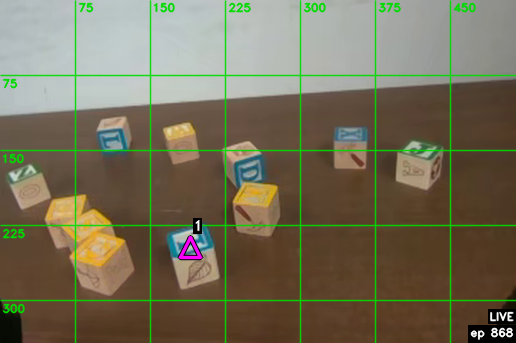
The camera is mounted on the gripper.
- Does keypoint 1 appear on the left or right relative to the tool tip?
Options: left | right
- left
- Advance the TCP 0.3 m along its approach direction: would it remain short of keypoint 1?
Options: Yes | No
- No
